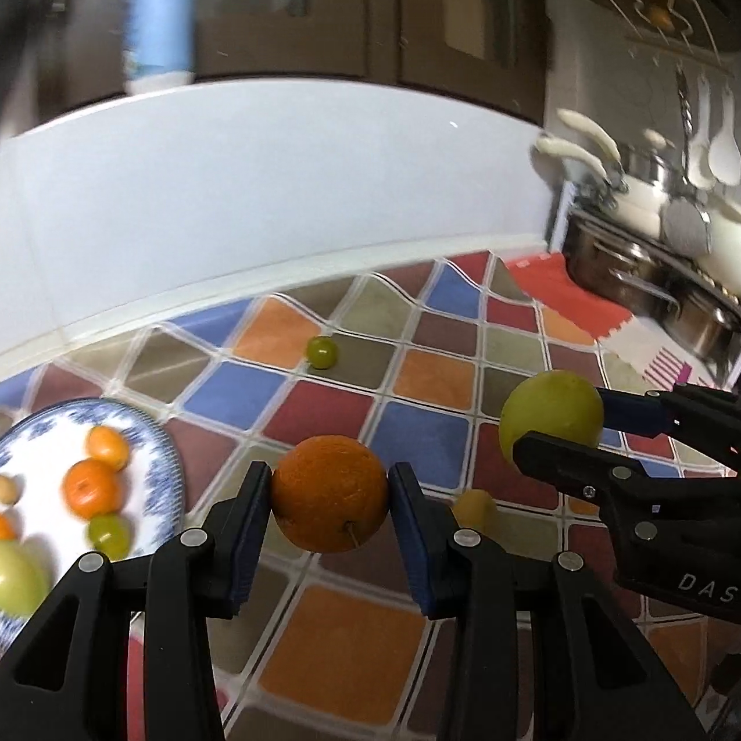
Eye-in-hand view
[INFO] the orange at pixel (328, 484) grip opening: 0.035m.
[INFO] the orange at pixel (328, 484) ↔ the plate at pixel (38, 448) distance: 0.274m.
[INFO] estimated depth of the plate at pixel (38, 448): 0.221m.
